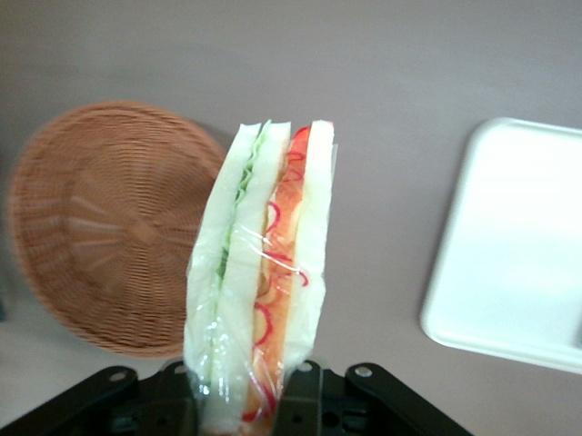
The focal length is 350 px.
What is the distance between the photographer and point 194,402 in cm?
10.0

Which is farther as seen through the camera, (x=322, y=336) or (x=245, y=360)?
(x=322, y=336)

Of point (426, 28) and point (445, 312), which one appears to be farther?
point (445, 312)

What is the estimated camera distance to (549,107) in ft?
1.169

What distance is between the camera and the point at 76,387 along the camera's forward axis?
10.4cm

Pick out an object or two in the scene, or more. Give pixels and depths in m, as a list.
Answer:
- sandwich [259, 282]: 0.118 m
- reddish-brown wicker basket [101, 228]: 0.435 m

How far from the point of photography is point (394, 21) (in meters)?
0.354

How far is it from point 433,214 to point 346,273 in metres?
0.120

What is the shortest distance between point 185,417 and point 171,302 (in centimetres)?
38.3

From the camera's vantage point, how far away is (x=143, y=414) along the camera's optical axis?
8.6 cm

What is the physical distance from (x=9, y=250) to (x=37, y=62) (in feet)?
0.802

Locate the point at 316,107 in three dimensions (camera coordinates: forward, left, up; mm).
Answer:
(382, -25, 125)

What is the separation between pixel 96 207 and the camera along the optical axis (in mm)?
429

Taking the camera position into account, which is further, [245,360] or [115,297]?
[115,297]

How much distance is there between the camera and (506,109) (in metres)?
0.361

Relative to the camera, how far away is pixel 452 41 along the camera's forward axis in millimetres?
353

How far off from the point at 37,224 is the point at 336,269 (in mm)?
361

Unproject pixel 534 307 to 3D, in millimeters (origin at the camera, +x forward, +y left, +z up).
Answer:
(406, -279, -98)
